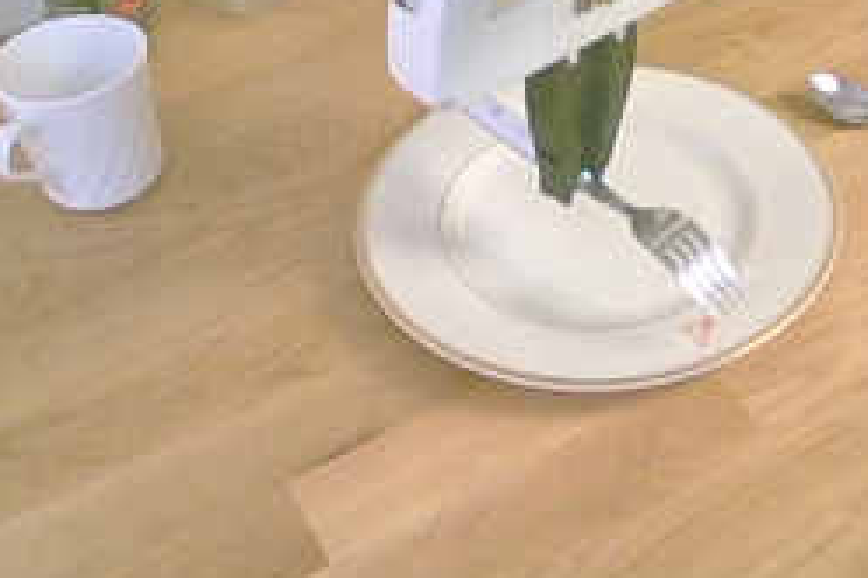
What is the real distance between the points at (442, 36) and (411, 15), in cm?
1.6
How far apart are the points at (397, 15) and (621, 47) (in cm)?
12.8
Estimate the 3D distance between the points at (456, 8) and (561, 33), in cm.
6.7
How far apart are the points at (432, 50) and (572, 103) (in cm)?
10.8
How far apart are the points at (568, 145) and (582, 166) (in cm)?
2.1
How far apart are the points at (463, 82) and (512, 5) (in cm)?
3.8
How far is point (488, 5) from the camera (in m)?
0.56
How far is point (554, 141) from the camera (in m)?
0.67
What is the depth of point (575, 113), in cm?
64.7
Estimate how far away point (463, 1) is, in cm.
54.7
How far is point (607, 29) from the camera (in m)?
0.62
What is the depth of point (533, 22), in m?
0.58
